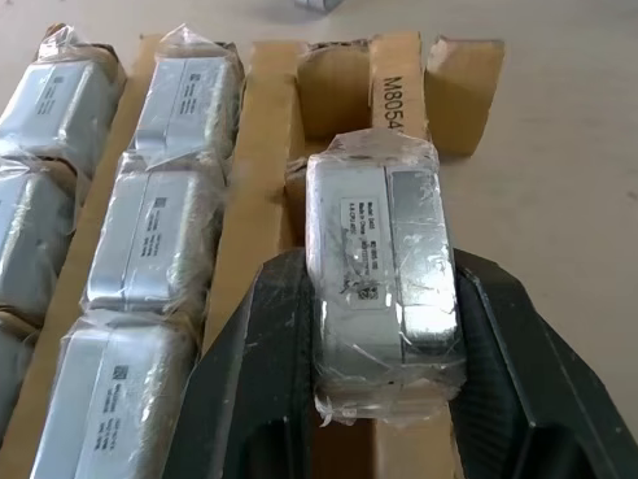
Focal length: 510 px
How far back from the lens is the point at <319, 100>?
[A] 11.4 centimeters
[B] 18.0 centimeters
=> [B]
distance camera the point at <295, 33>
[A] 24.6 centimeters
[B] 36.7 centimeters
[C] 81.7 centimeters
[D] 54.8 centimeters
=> [A]
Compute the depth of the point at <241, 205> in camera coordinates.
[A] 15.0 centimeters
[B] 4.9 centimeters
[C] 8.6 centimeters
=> [A]
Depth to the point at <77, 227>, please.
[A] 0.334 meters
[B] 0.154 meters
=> [B]
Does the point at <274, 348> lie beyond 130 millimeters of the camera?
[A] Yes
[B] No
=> [B]
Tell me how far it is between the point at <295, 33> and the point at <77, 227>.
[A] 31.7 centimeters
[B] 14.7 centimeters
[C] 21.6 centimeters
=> [B]
